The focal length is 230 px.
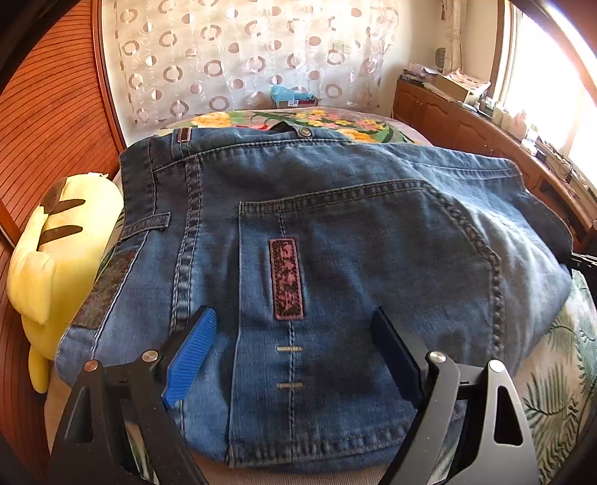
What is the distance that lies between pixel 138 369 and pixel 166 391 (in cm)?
1.5

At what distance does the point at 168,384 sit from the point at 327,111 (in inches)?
55.03

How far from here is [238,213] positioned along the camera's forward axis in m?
0.159

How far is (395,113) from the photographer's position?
1757mm

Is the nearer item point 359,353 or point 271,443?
point 271,443

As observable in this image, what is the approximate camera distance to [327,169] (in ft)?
0.533

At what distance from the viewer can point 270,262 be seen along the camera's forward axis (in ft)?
0.447

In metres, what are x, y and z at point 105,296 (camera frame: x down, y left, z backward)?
(0.030, 0.127, -0.117)

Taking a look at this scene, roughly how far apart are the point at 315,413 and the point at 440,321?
0.282ft

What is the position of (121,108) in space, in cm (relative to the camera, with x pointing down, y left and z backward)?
(-117.7, 140.8, -121.3)

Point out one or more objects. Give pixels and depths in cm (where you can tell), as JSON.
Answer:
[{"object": "wooden cabinet", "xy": [466, 123], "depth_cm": 106.3}, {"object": "circle-pattern curtain", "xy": [242, 56], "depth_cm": 125.2}, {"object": "yellow plush toy", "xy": [63, 254]}, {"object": "wooden sliding doors", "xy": [48, 123]}, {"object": "blue jeans", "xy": [335, 231], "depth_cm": 14.6}]

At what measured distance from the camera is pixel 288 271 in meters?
0.133

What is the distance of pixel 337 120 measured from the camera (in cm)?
105.0

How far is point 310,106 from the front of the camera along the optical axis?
1548 mm

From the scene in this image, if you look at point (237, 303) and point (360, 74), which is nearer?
point (237, 303)

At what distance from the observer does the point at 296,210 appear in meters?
0.157

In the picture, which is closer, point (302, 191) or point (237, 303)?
point (237, 303)
